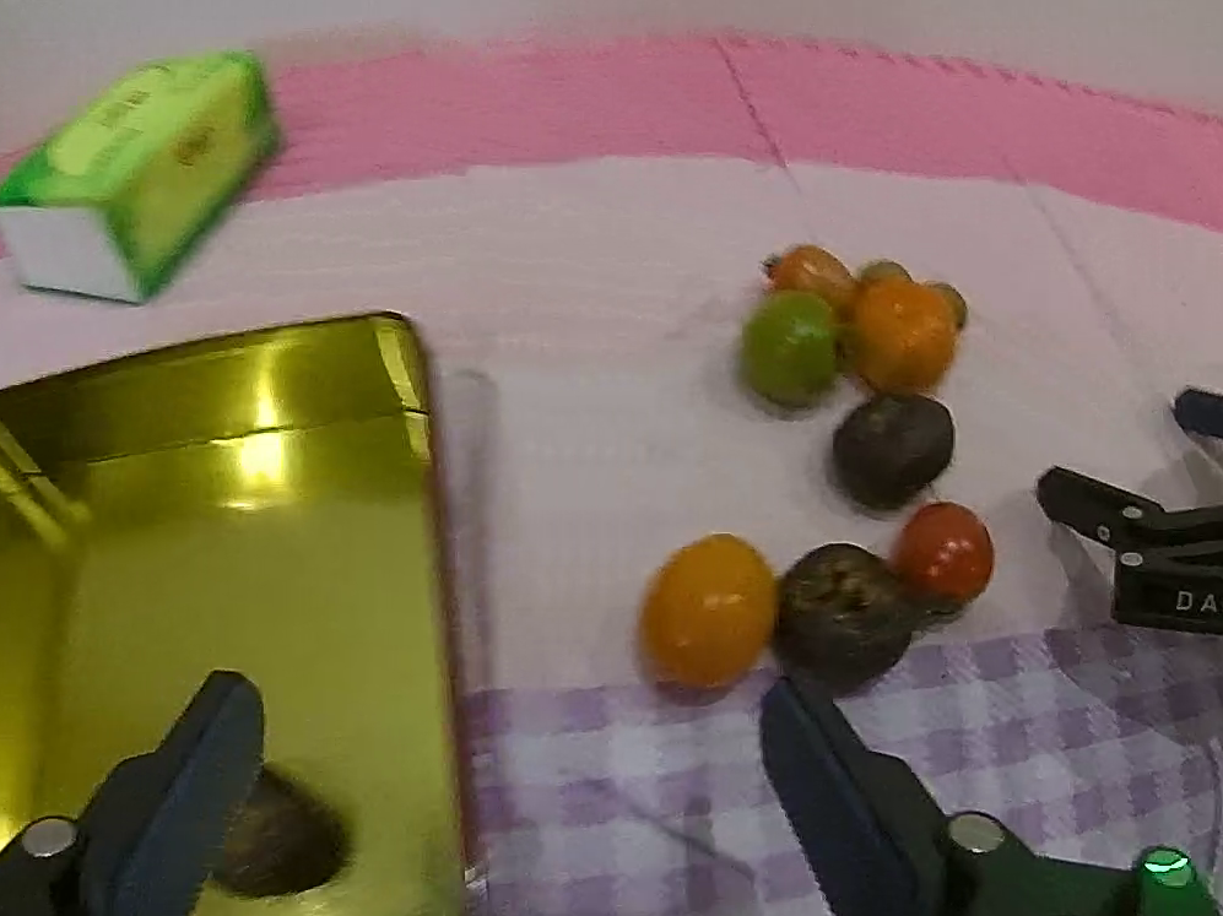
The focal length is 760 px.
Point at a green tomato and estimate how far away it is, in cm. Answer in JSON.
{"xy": [788, 339], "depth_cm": 22.4}
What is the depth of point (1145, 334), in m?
0.255
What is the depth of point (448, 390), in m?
0.258
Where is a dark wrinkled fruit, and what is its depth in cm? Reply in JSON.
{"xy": [897, 444], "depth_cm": 20.3}
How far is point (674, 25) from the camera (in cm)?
40.0
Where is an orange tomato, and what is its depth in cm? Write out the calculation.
Location: (713, 599)
Edge pixels: (690, 686), (728, 534)
Apparent size = sqrt((728 - 690)^2 + (686 - 534)^2) = 157 px
True size ≈ 4.0 cm
Distance = focal length * true size / apparent size = 760 * 4.0 / 157 = 19.4 cm
